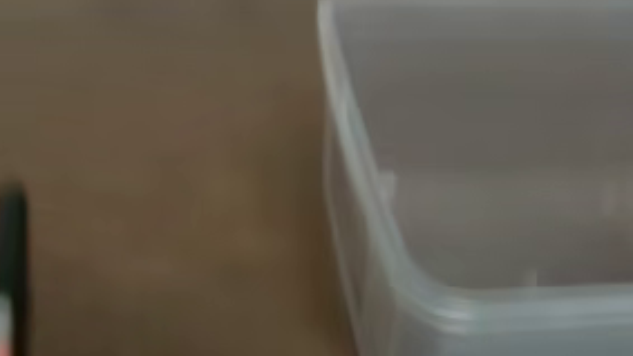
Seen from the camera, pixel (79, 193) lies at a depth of 0.35 m.
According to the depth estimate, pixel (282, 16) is 0.50 m from the camera.
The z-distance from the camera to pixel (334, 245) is 0.34 m.
